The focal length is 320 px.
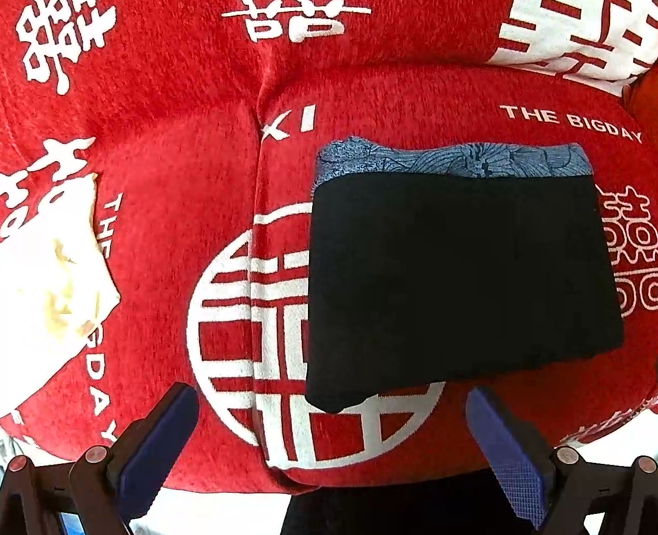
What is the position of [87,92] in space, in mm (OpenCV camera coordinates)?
(-366, -278, 345)

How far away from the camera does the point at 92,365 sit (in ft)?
1.08

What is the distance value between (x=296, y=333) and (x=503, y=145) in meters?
0.27

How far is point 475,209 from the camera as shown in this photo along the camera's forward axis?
0.763 ft

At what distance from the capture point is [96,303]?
34.6 centimetres

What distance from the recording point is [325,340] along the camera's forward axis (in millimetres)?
235

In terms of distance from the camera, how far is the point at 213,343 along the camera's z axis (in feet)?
1.06

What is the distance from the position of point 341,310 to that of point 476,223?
0.12 metres

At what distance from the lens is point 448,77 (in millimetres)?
383

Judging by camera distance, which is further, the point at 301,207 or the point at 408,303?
the point at 301,207

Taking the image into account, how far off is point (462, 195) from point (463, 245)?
0.134 ft

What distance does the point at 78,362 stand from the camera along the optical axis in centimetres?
33.2

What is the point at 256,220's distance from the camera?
0.38m

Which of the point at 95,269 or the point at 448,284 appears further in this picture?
the point at 95,269

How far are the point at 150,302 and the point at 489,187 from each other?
0.37 meters

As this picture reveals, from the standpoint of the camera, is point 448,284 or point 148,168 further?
point 148,168

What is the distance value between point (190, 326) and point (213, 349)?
3.8 cm

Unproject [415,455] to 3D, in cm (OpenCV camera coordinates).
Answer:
(8.7, 18.5, 27.7)

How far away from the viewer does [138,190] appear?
400 mm

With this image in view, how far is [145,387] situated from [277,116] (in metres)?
0.39

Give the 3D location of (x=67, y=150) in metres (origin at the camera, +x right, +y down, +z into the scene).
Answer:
(-0.480, -0.228, 0.431)
